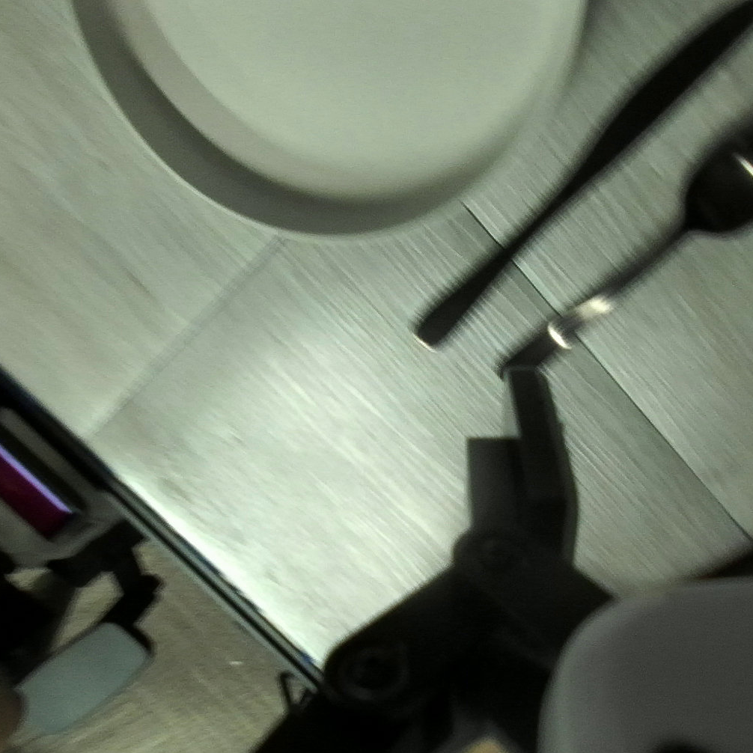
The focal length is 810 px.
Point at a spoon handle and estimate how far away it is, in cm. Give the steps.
Position in the image: (553, 337)
Opposite edges: (515, 367), (665, 255)
Size in the image = √((665 − 515)² + (367 − 255)²) = 187 px
Real size ≈ 10.1 cm
Depth = focal length × real size / size in the image = 810 × 10.1 / 187 = 43.7 cm
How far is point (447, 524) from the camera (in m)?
0.514
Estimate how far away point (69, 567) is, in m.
1.236
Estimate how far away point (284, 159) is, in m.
0.429
